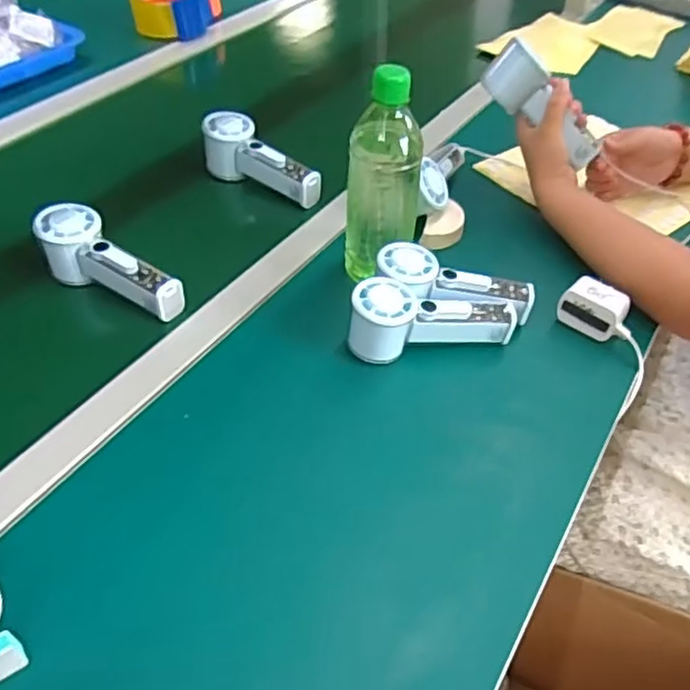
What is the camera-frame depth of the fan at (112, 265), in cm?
62.4
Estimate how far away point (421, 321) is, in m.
0.58
